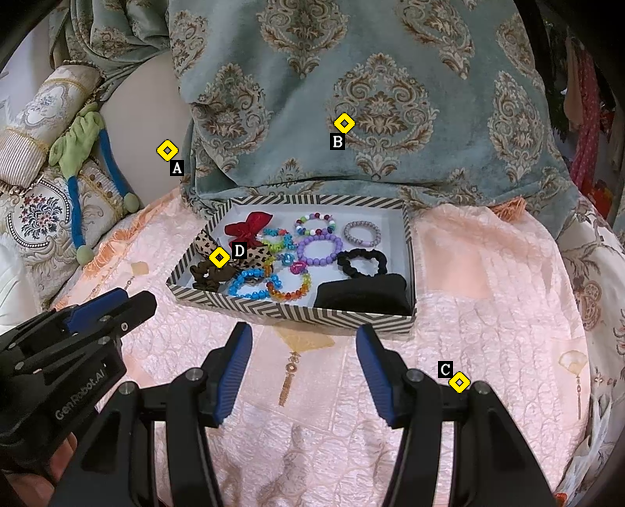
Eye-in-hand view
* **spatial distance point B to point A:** 0.514 metres
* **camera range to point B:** 0.371 metres
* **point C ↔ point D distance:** 0.346 metres
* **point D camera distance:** 0.338 metres
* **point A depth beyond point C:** 0.381 metres
